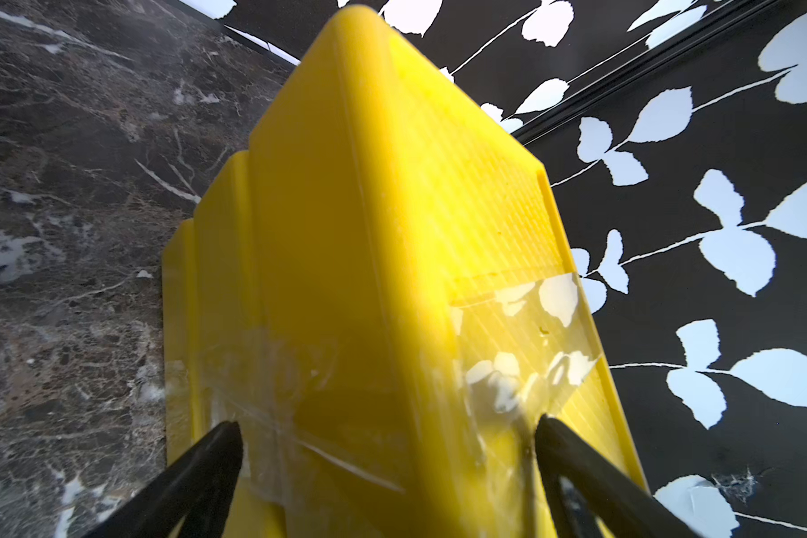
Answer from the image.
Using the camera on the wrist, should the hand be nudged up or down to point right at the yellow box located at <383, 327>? up
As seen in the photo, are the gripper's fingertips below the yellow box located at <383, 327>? yes
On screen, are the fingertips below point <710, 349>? yes
